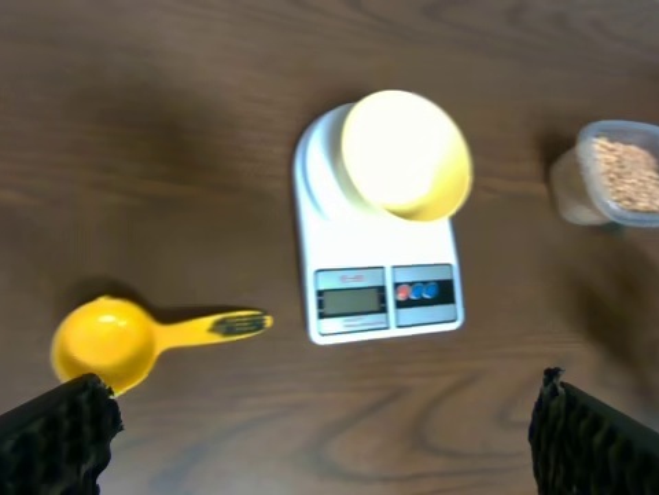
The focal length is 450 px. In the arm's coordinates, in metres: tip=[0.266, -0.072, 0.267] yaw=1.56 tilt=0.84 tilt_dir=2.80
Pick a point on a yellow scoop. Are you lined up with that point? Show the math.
Yellow scoop: pixel (106, 338)
Spot straight below the gripper: (200, 399)
Error right in the picture ≈ -0.070 m
Error up in the picture ≈ 0.040 m
Picture right, in the arm's axes = (cos(yaw), sin(yaw)) = (cos(1.56), sin(1.56)) = (0.011, 1.000)
Picture up, in the arm's axes = (-sin(yaw), cos(yaw)) = (-1.000, 0.011)
Move = error right × picture right + error up × picture up = -0.070 × (0.011, 1.000) + 0.040 × (-1.000, 0.011) = (-0.041, -0.070) m
Goal = tip + move = (0.266, -0.072) + (-0.041, -0.070) = (0.225, -0.142) m
Distance to move = √((-0.041)² + (-0.070)²) = 0.081 m
Lined up (within 0.02 m)? 0.081 ≥ 0.02, so no
